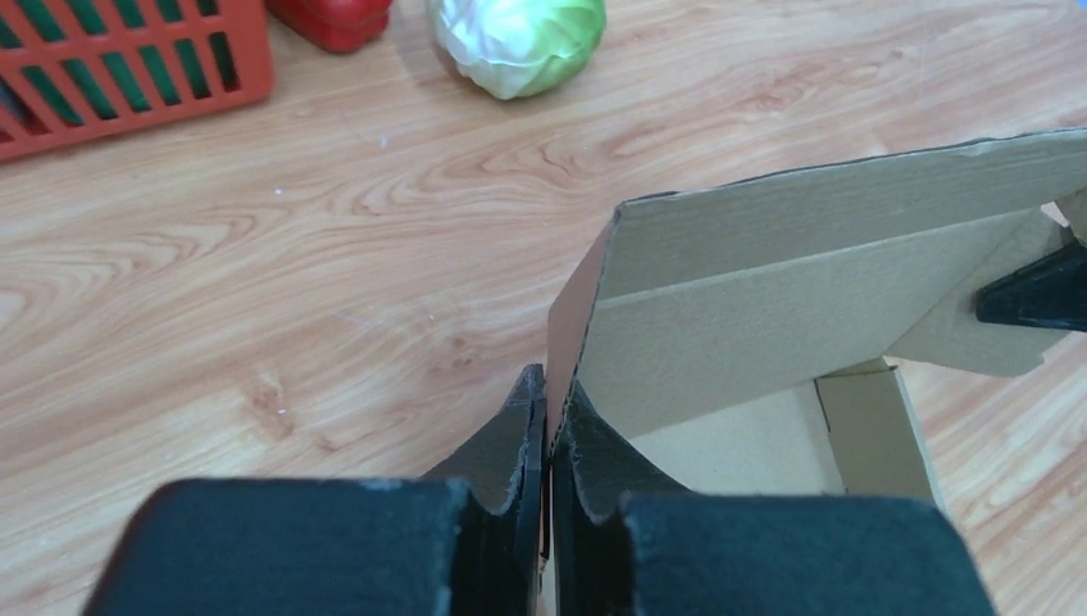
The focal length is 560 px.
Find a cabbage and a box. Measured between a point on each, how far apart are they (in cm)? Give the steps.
Cabbage: pixel (518, 44), depth ≈ 29.2 cm
Box: pixel (749, 289), depth ≈ 14.7 cm
Difference in the image plane ≈ 15.3 cm
Depth difference = 29.2 − 14.7 = 14.5 cm
Distance = √(difference in the image plane² + depth difference²) = √(15.3² + 14.5²) = 21.1 cm
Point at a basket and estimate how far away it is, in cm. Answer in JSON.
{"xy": [114, 64], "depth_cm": 24.7}
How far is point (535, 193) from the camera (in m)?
0.327
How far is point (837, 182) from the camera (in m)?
0.117
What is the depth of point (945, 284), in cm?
20.1
